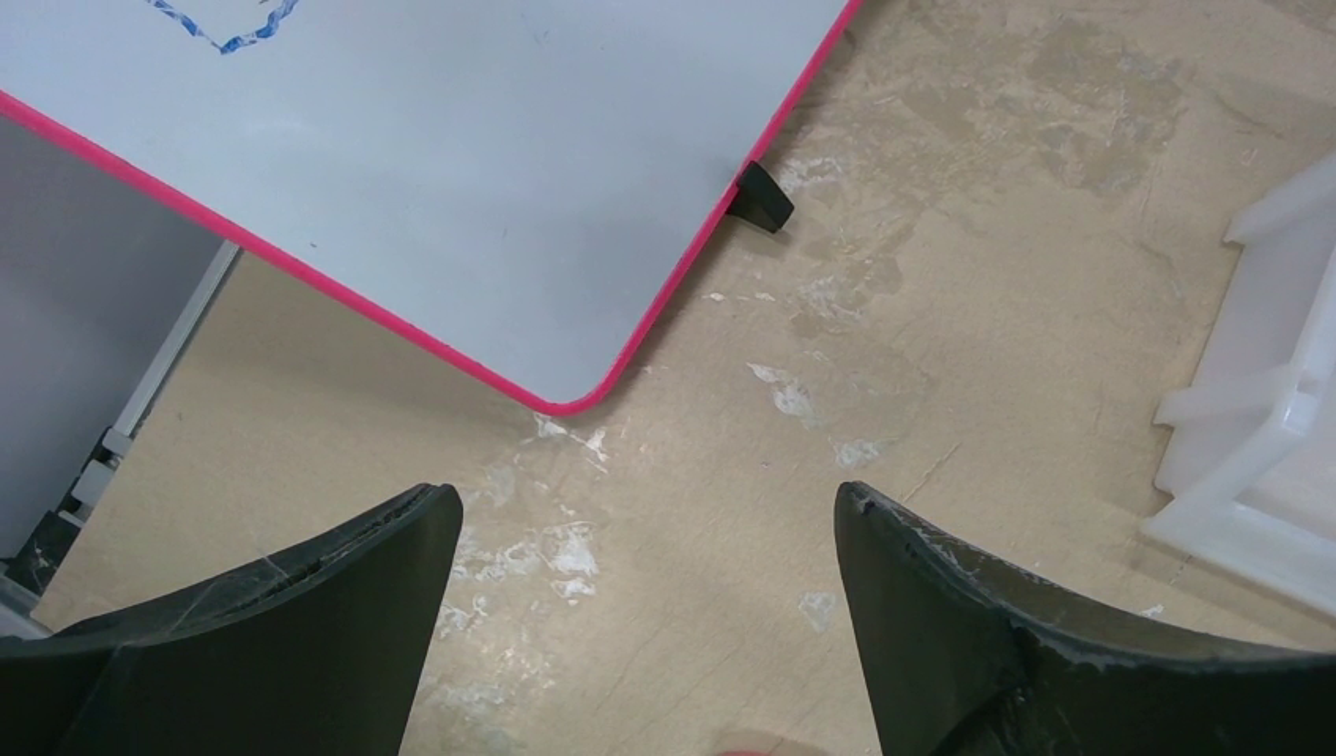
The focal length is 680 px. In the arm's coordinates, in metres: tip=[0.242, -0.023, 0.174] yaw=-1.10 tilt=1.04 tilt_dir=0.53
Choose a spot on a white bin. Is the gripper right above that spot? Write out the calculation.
White bin: pixel (1245, 476)
Going straight down, the gripper lands at: (695, 513)
Error right in the image ≈ 0.192 m
Error up in the image ≈ 0.011 m
Image right, in the arm's axes = (cos(yaw), sin(yaw)) = (cos(-1.10), sin(-1.10)) = (0.454, -0.891)
Image up, in the arm's axes = (-sin(yaw), cos(yaw)) = (0.891, 0.454)
Move = error right × image right + error up × image up = 0.192 × (0.454, -0.891) + 0.011 × (0.891, 0.454) = (0.097, -0.166) m
New position = tip + move = (0.242, -0.023) + (0.097, -0.166) = (0.339, -0.189) m
Length of the move = √(0.097² + (-0.166)²) = 0.192 m
Lined up (within 0.02 m)? 0.192 ≥ 0.02, so no
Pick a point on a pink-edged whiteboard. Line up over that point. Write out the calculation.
Pink-edged whiteboard: pixel (465, 156)
Going straight down, the gripper lands at: (695, 513)
Error right in the image ≈ -0.076 m
Error up in the image ≈ 0.125 m
Image right, in the arm's axes = (cos(yaw), sin(yaw)) = (cos(-1.10), sin(-1.10)) = (0.454, -0.891)
Image up, in the arm's axes = (-sin(yaw), cos(yaw)) = (0.891, 0.454)
Move = error right × image right + error up × image up = -0.076 × (0.454, -0.891) + 0.125 × (0.891, 0.454) = (0.077, 0.124) m
New position = tip + move = (0.242, -0.023) + (0.077, 0.124) = (0.319, 0.101) m
Length of the move = √(0.077² + 0.124²) = 0.146 m
Lined up already (within 0.02 m)? 0.146 ≥ 0.02, so no
